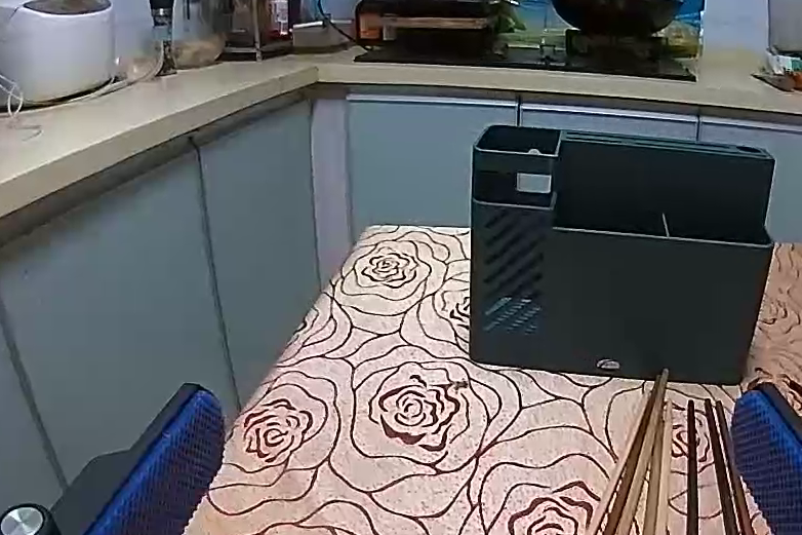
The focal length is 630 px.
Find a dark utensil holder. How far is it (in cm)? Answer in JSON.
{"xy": [618, 256], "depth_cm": 41.3}
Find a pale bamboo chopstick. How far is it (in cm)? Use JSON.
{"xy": [658, 436], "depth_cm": 37.7}
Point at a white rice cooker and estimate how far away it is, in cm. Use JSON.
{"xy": [49, 38], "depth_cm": 87.3}
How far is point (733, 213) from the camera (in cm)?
43.0
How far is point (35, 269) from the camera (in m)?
0.58
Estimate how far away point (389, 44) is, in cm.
157.2
